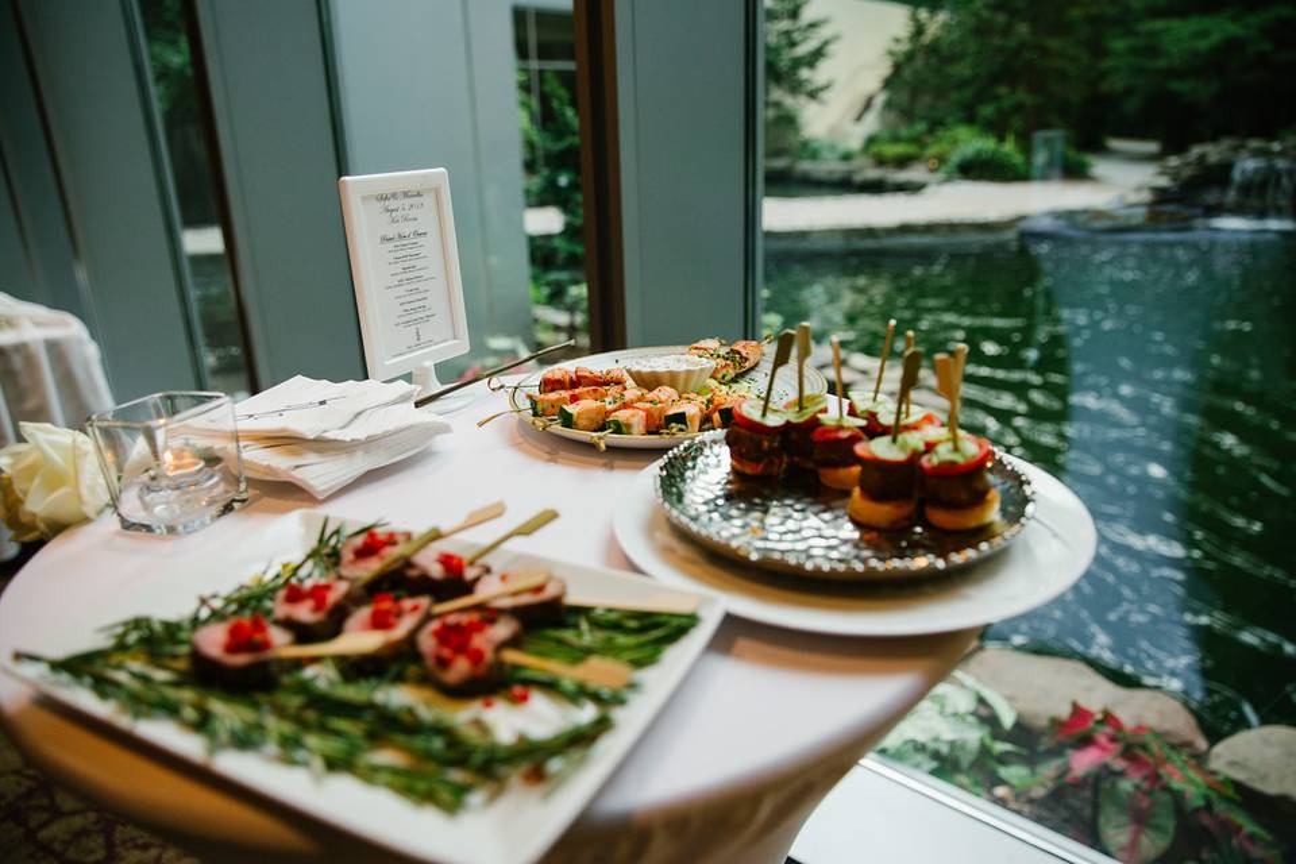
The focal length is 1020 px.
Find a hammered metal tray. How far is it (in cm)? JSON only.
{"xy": [818, 521], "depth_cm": 58.3}
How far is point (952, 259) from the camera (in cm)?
121.1
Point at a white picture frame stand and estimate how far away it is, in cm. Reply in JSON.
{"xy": [405, 273], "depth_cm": 91.2}
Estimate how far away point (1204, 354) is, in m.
1.061
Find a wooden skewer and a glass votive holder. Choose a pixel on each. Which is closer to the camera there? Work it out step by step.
Wooden skewer: at (385, 637), depth ~ 47.2 cm
Glass votive holder: at (170, 461), depth ~ 67.9 cm
Compare the depths: 47.2 < 67.9
Answer: wooden skewer
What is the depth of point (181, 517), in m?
0.658
